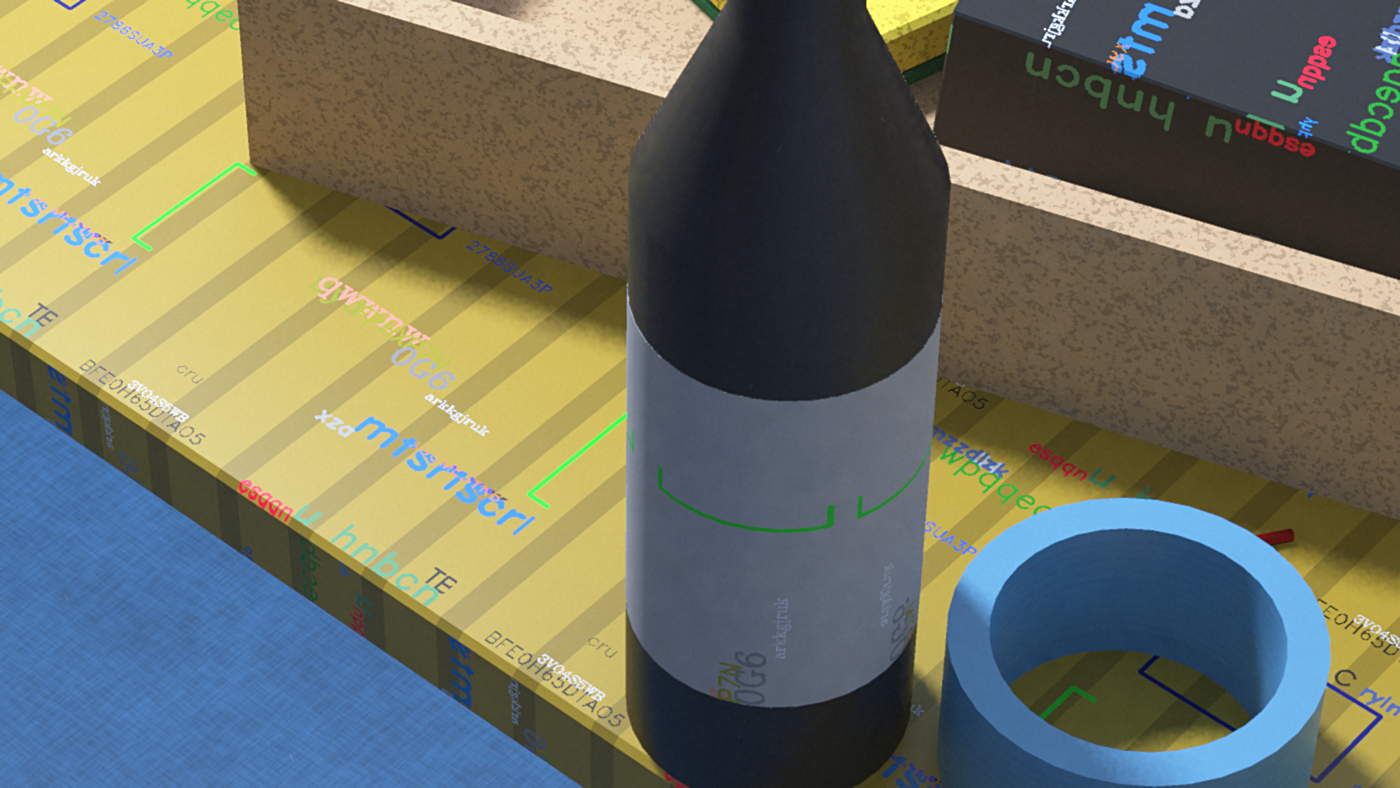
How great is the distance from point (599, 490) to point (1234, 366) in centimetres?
17.8

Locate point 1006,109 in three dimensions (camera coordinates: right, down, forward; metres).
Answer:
(0.089, -0.082, 1.260)

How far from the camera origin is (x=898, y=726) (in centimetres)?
113.6

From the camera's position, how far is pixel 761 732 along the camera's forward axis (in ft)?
3.632

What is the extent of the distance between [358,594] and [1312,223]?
0.292m

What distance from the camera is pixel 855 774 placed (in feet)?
3.706

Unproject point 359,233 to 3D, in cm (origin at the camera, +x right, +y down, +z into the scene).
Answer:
(-10.0, -4.7, 127.8)

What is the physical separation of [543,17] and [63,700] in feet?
3.655

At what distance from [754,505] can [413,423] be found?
7.89 inches

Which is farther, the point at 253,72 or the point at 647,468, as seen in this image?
the point at 253,72

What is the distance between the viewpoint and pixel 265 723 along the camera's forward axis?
7.770 feet

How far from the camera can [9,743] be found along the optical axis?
92.74 inches

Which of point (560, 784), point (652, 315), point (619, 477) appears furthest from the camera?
point (560, 784)

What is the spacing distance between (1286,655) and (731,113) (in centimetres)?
22.8

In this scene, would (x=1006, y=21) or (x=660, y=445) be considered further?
(x=1006, y=21)

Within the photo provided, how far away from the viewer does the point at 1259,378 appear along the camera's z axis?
1.189 m

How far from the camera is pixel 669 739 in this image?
112.5cm

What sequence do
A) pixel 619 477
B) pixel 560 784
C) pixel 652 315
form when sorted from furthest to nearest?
pixel 560 784 → pixel 619 477 → pixel 652 315

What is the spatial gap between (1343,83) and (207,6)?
13.98 inches

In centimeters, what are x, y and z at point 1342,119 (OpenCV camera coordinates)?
(18.1, -7.7, 122.7)

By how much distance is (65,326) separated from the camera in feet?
4.097

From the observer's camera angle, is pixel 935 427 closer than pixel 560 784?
Yes

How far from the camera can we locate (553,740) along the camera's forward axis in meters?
1.164
